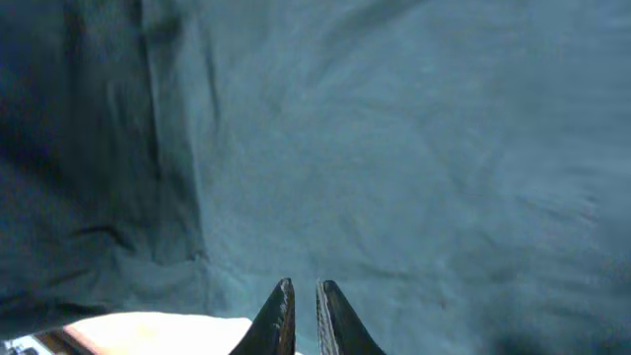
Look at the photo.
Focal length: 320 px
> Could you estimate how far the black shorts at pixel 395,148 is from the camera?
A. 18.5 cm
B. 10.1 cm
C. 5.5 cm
A
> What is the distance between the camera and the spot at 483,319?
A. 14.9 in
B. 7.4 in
B
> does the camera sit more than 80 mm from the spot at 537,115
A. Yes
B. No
A
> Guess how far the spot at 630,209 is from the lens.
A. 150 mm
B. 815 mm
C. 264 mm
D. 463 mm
A
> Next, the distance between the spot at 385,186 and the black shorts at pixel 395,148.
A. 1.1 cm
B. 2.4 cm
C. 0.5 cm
B
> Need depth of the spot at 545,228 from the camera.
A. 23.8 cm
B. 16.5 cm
B
